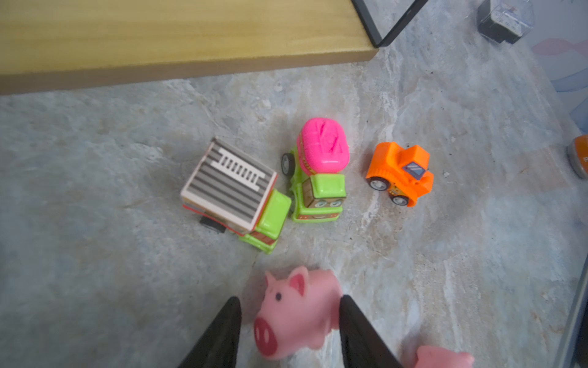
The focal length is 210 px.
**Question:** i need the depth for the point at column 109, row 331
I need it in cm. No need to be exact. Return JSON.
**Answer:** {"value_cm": 9}

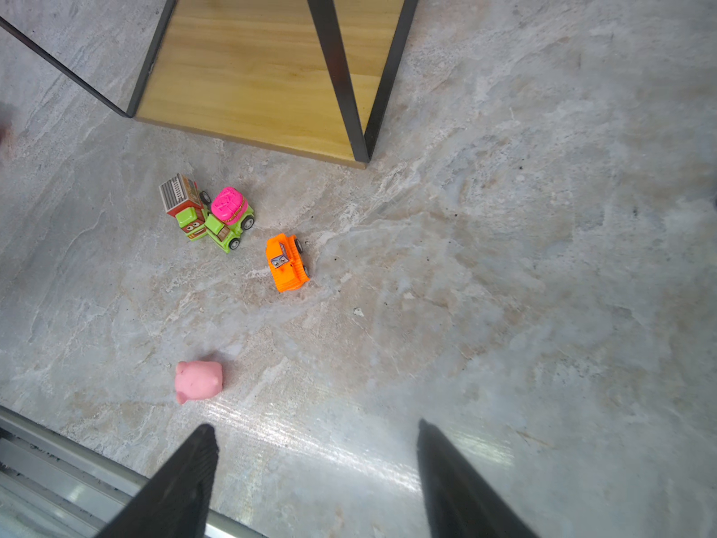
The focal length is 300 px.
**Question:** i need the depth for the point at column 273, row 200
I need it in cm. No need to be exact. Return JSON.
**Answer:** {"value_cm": 28}

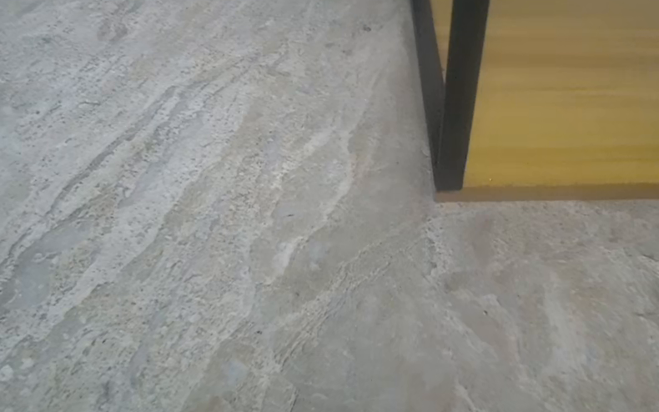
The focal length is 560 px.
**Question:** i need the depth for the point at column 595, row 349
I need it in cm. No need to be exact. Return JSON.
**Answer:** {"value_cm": 22}

